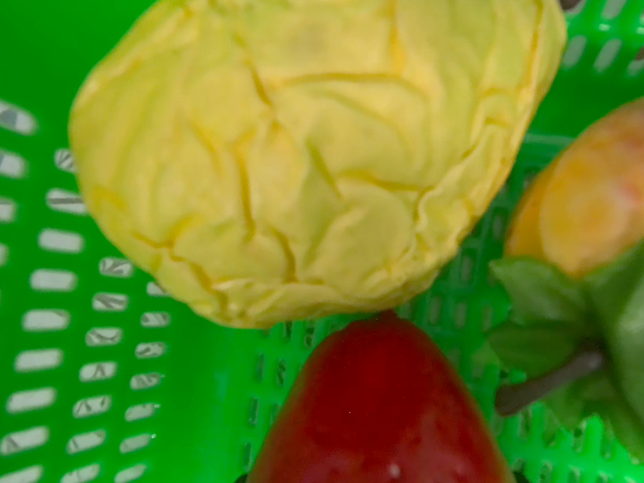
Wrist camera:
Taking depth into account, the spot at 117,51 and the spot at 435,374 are 74 millimetres apart.
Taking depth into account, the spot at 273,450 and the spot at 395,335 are 32 millimetres apart.
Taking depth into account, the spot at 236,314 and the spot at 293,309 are 9 millimetres apart.
